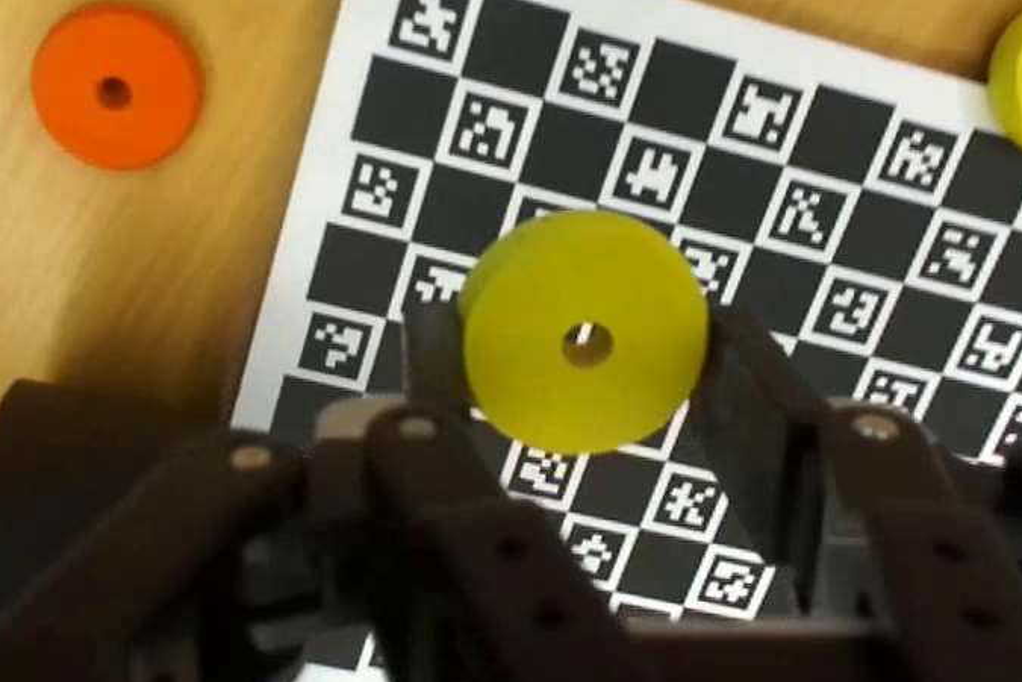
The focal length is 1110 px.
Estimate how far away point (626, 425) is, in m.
0.167
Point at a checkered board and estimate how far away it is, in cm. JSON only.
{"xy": [998, 290], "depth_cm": 27.2}
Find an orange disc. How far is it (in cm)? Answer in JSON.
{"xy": [115, 70], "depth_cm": 24.2}
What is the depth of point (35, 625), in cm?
9.3
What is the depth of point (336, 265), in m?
0.260
